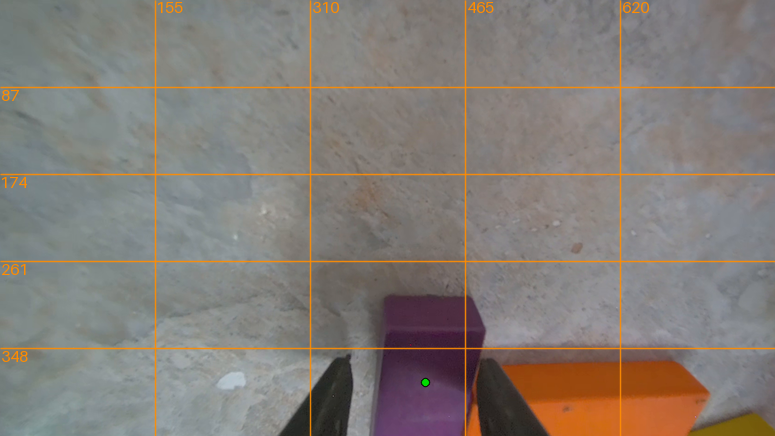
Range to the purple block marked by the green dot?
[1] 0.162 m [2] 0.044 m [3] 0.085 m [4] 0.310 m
[3] 0.085 m

